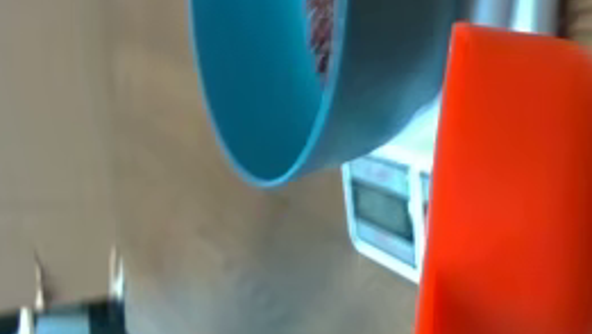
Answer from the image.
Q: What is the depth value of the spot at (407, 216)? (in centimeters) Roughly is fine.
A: 37 centimeters
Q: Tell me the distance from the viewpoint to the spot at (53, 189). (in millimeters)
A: 1094 millimeters
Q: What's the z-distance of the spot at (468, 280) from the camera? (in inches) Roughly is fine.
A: 4 inches
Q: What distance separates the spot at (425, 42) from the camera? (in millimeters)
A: 266 millimeters
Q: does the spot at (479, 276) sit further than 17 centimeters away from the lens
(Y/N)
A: N
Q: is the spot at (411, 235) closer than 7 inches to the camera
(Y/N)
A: N
